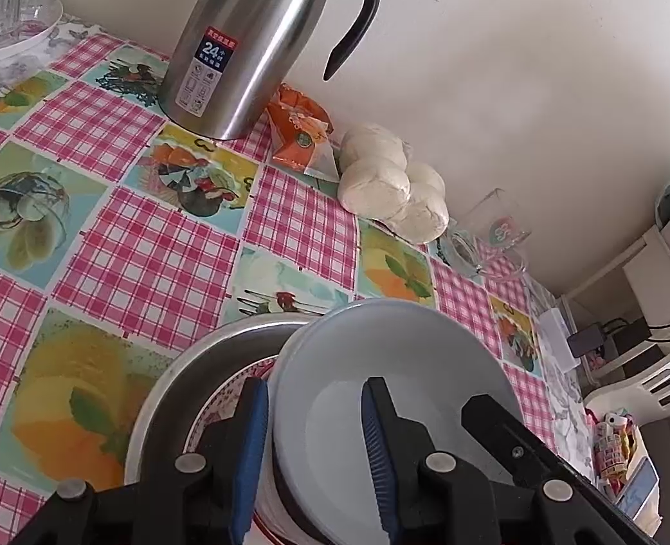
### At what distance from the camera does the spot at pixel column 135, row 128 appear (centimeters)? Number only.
34.4

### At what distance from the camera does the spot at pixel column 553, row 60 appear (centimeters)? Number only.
46.0

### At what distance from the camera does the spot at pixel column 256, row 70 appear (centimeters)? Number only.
35.5

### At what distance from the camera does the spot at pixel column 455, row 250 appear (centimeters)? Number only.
54.2

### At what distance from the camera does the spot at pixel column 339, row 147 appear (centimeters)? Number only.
49.9

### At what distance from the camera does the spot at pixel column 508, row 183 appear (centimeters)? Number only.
62.8

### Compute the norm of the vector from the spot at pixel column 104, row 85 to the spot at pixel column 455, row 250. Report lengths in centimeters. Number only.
50.1

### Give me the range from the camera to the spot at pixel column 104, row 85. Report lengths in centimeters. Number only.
35.3

